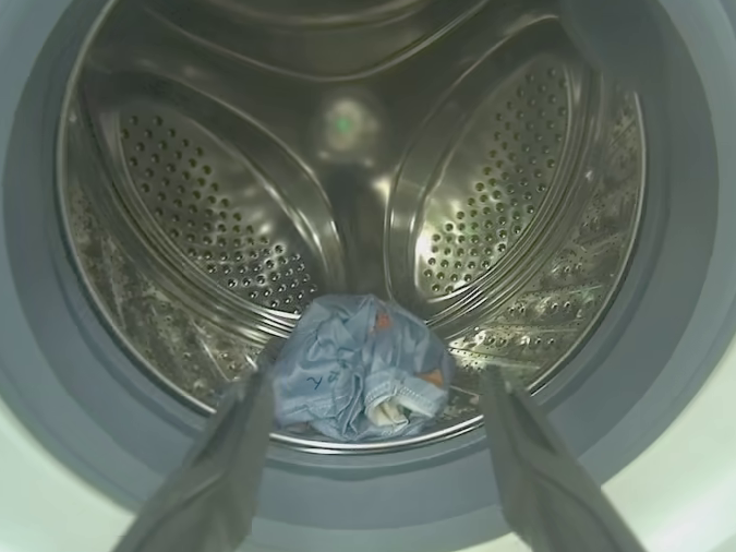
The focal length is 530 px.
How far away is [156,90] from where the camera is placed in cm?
52.5

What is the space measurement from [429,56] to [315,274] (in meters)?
0.249

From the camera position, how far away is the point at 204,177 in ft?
1.851

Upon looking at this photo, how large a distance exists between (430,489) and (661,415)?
0.131 meters

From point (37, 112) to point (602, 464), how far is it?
29.4 cm

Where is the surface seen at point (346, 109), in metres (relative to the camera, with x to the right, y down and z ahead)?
(-0.020, -0.159, 0.532)

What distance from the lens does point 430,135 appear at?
552 mm

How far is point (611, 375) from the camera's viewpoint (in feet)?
0.879

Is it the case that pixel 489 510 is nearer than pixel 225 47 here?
Yes

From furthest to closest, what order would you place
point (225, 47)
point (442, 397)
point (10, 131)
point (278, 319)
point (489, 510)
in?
point (278, 319), point (225, 47), point (442, 397), point (489, 510), point (10, 131)

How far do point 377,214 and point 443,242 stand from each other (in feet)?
0.278

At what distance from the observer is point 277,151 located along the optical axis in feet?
1.798

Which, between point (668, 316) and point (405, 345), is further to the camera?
point (405, 345)

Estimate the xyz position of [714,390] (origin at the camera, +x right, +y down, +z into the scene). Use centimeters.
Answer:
(17.4, 5.7, 25.1)

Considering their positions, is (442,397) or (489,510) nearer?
(489,510)

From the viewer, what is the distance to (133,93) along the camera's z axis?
52.3 cm

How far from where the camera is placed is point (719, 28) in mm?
179

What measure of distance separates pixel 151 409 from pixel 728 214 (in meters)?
0.293

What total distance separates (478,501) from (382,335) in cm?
14.0

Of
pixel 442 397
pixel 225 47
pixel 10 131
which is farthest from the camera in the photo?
pixel 225 47

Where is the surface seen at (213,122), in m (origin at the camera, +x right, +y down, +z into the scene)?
(-0.149, -0.147, 0.539)

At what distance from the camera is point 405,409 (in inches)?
13.92

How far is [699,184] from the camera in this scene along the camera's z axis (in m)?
0.213
